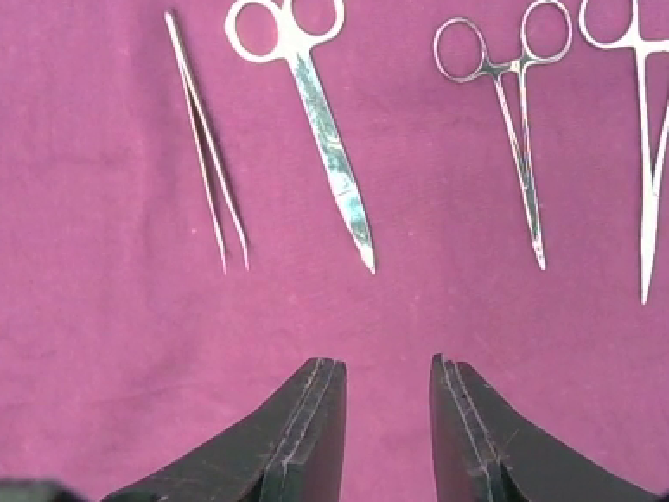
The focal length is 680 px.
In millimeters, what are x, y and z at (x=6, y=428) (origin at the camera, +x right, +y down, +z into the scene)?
(-170, 92, 362)

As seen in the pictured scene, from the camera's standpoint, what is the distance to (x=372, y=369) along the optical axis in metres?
0.350

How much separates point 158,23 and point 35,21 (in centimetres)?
5.3

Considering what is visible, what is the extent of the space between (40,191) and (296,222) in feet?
0.393

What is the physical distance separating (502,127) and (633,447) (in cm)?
19.3

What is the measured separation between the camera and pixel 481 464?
0.271 feet

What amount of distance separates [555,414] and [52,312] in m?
0.264

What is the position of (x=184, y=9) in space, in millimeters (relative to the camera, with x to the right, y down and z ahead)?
(-65, -105, 308)

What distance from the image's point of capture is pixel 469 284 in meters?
0.338

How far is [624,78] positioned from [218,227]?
20.4cm

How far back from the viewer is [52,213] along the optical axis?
0.332 meters

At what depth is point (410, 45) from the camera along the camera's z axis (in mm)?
309

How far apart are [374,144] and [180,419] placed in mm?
174

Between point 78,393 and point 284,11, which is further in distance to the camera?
point 78,393

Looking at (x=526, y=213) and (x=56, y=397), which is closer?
(x=526, y=213)

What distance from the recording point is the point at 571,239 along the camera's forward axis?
330 mm

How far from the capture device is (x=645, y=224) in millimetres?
327

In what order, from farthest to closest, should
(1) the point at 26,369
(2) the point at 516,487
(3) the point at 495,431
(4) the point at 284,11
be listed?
1. (1) the point at 26,369
2. (4) the point at 284,11
3. (3) the point at 495,431
4. (2) the point at 516,487

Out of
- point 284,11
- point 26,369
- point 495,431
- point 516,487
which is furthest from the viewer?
point 26,369

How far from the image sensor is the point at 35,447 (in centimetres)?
36.4

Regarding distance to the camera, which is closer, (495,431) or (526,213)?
(495,431)

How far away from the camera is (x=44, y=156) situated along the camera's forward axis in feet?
1.068

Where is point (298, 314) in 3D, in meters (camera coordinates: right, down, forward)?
(-0.018, 0.032, 0.343)
